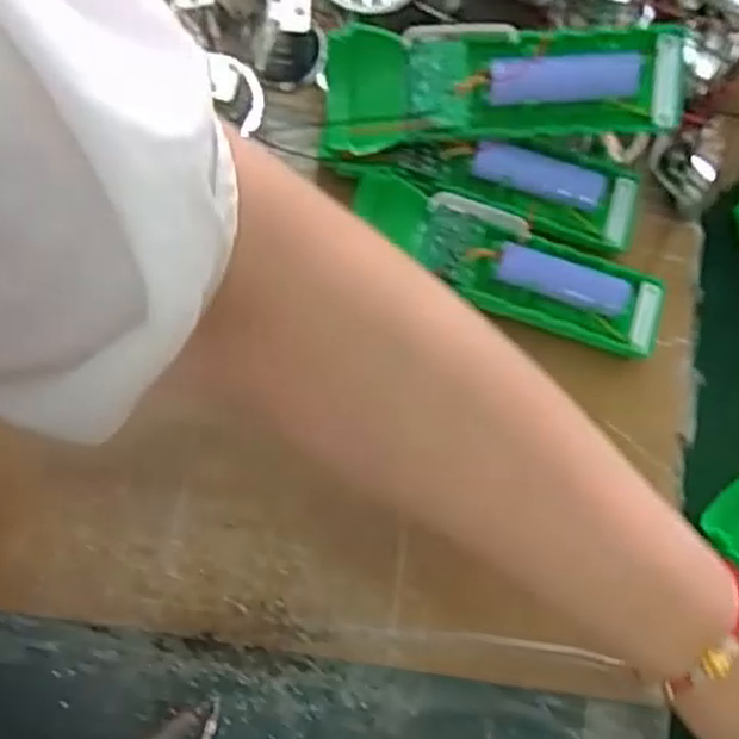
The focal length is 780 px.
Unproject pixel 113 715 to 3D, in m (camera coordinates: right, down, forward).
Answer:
(-0.118, 0.157, 0.322)

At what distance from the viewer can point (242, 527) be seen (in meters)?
0.360

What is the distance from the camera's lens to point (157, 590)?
34.3 centimetres

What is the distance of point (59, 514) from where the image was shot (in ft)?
1.130

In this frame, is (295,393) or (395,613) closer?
(295,393)

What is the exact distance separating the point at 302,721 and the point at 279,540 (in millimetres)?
86

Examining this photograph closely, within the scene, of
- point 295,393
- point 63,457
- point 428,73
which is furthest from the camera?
point 428,73

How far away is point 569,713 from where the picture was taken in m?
0.353

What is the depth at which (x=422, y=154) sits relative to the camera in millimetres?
416

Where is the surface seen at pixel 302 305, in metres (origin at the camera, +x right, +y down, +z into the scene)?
(-0.021, -0.015, 0.240)

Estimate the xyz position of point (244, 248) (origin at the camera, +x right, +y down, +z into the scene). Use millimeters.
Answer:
(-36, -30, 234)

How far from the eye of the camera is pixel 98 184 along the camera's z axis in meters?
0.183

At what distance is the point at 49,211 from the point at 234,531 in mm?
207

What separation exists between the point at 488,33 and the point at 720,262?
0.667ft

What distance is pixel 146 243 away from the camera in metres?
0.187

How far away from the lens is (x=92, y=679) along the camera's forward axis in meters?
0.327

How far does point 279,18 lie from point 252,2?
14 mm

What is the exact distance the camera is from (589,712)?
356 mm

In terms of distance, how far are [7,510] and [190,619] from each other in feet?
0.315

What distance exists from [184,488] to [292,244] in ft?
0.552

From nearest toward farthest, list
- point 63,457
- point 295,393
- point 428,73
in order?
point 295,393 < point 63,457 < point 428,73
